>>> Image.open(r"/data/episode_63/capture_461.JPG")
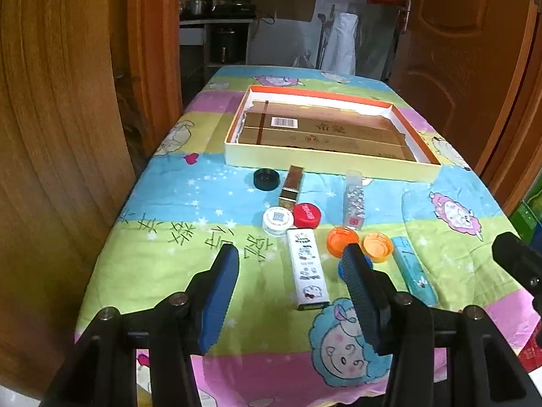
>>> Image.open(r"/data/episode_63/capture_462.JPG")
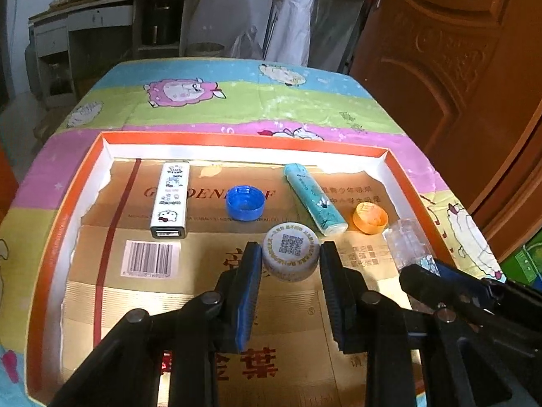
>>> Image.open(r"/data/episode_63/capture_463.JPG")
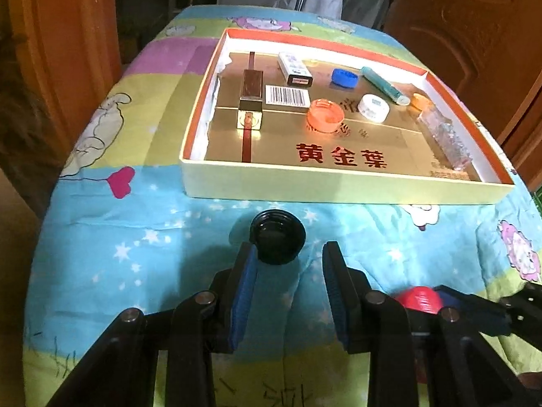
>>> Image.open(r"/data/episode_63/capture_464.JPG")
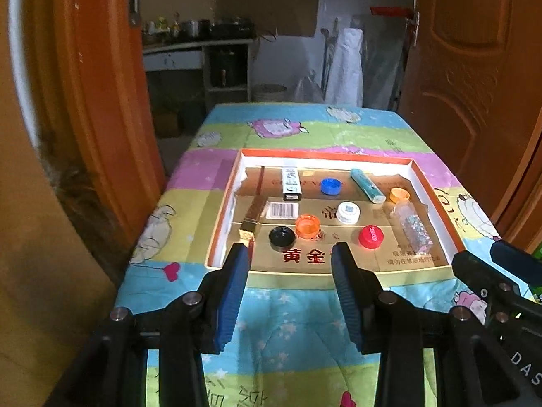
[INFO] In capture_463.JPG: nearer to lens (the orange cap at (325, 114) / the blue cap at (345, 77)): the orange cap
